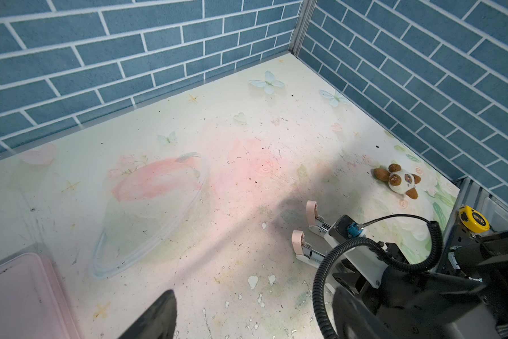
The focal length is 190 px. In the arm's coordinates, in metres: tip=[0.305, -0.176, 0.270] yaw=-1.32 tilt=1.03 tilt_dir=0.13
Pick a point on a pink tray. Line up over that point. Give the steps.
Pink tray: at (29, 311)
Where the gripper would land: (220, 308)
Gap right in the image ≈ -0.250 m
Gap up in the image ≈ -0.003 m
Image right, in the arm's axes = (cos(yaw), sin(yaw)) = (cos(-1.32), sin(-1.32)) = (0.248, -0.969)
Image up, in the arm's axes = (-sin(yaw), cos(yaw)) = (0.969, 0.248)
Move = gap right * image right + gap up * image up = -0.250 * (0.248, -0.969) + (-0.003) * (0.969, 0.248) = (-0.065, 0.242) m
New position = tip + move = (0.305, -0.176) + (-0.065, 0.242) = (0.240, 0.066) m
Length of the move = sqrt((-0.065)^2 + 0.242^2) = 0.251 m
Lined up already (within 0.02 m)? 0.251 >= 0.02, so no
